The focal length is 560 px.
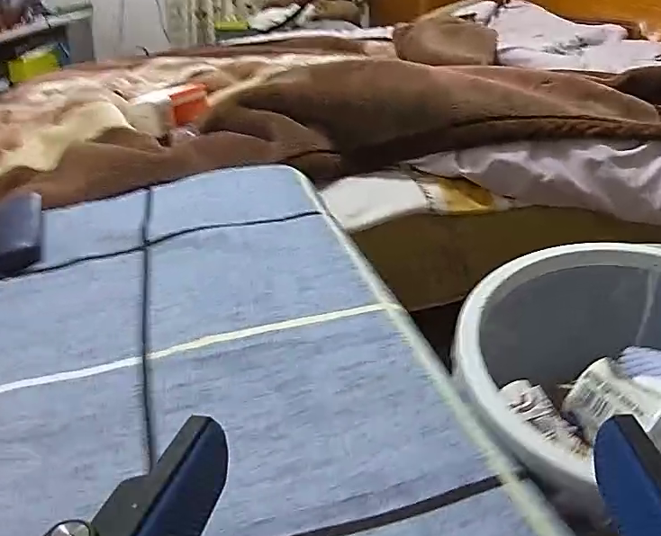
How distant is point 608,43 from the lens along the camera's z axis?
1.290m

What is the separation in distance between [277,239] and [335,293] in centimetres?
9.5

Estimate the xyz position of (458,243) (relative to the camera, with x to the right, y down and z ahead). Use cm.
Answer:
(18.2, -3.6, 77.7)

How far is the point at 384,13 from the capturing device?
2.424m

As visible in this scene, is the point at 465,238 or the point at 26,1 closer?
the point at 465,238

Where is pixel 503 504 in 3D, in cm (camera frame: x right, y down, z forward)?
(7.3, 10.4, 21.6)

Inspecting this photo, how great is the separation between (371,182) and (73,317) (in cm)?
51.6

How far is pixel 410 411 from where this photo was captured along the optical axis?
272 mm

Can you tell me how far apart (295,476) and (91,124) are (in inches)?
32.00

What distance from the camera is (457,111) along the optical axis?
76.3 cm

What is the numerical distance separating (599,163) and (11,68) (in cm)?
239.7

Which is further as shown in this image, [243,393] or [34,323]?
[34,323]

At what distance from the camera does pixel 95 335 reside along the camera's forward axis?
0.356 metres

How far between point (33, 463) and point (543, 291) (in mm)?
350

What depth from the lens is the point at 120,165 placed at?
711 mm

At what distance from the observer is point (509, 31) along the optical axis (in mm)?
1527

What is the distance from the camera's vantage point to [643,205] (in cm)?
74.4

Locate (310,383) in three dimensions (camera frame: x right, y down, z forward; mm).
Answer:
(-12, 63, 298)

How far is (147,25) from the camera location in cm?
248.8

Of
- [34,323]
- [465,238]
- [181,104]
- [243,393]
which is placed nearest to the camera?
[243,393]

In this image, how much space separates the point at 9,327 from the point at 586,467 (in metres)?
0.392

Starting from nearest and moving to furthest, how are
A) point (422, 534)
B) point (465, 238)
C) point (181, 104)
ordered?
1. point (422, 534)
2. point (465, 238)
3. point (181, 104)

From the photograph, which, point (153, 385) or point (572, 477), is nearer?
point (572, 477)
